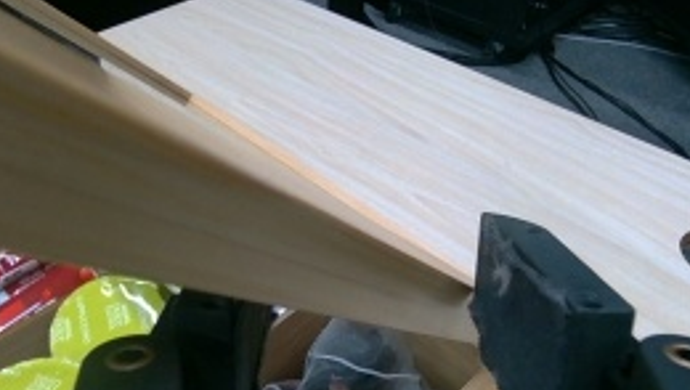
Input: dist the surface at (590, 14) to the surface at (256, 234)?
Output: Approximately 91.0 inches
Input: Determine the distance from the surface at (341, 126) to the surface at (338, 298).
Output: Approximately 15.0 inches
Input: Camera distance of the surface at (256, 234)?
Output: Approximately 2.5 inches
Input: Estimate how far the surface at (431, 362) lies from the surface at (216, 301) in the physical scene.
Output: Approximately 6.9 inches
